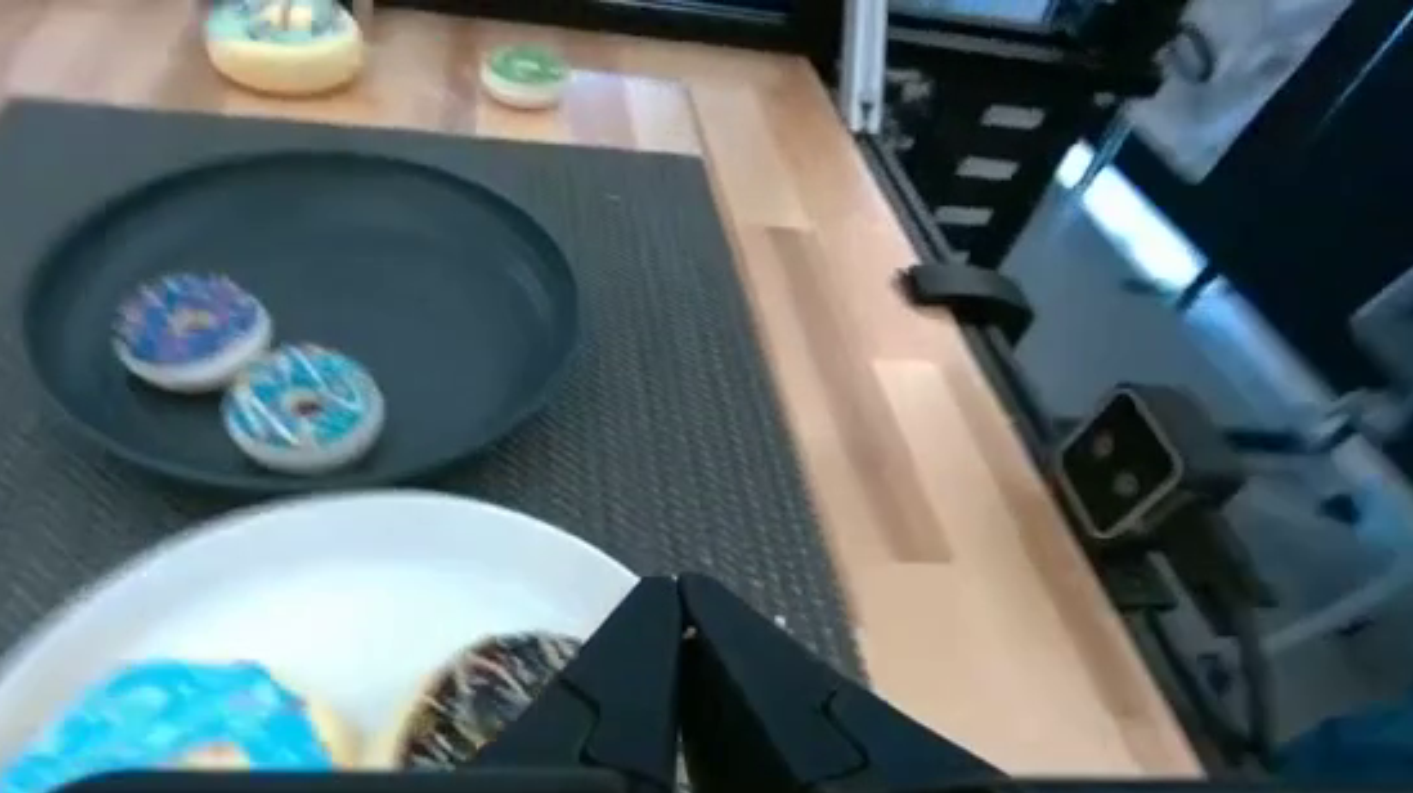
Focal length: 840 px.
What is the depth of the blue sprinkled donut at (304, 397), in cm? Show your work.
True size ≈ 5.1 cm
Edges: (222, 409), (382, 409)
Size in pixels = 382 - 222 = 160 px
Distance from the camera = focal length · true size / size in pixels = 840 · 5.1 / 160 = 26.8 cm
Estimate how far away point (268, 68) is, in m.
0.44
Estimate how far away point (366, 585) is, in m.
0.25
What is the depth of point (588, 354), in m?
0.35
